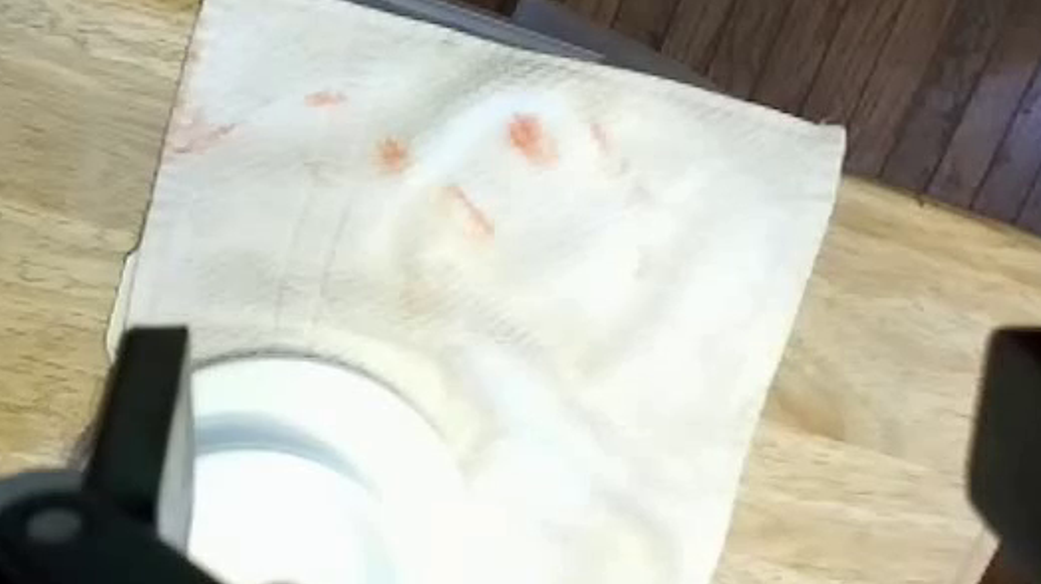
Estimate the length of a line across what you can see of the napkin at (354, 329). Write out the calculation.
Actual span ≈ 27.0 cm
Edge pixels: (131, 270), (752, 434)
Span in the image = √((752 - 131)² + (434 - 270)²) = 642 px
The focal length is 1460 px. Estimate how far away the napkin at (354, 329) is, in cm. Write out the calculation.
Depth = focal length · actual span / span in the image = 1460 · 27.0 / 642 = 61.4 cm
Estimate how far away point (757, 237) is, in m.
0.593
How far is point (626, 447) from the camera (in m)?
0.617
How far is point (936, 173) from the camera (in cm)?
159.8
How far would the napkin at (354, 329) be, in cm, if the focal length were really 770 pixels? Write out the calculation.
Depth = focal length · actual span / span in the image = 770 · 27.0 / 642 = 32.4 cm
